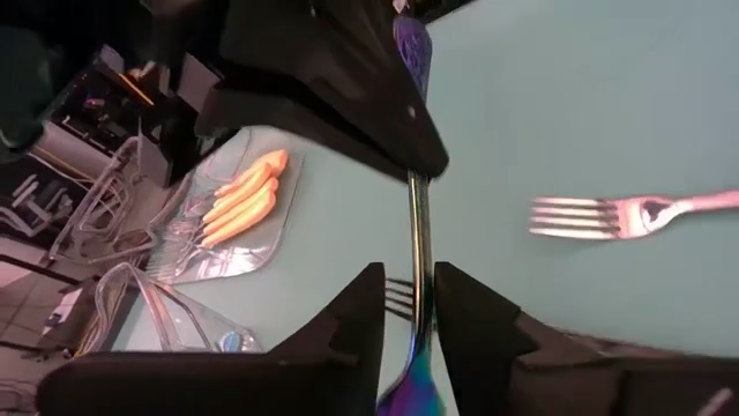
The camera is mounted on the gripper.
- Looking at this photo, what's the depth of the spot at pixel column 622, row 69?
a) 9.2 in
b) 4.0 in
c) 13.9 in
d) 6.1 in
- a
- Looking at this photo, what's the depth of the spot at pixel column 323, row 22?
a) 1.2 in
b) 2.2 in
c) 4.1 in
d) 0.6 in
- c
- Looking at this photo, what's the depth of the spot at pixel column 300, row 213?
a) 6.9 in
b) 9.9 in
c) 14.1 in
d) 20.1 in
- c
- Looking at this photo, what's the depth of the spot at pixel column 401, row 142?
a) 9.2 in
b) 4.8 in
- b
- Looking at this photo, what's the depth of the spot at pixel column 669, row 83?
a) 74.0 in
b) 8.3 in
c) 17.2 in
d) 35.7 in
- b
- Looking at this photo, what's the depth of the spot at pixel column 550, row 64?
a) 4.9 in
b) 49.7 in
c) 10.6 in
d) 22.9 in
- c
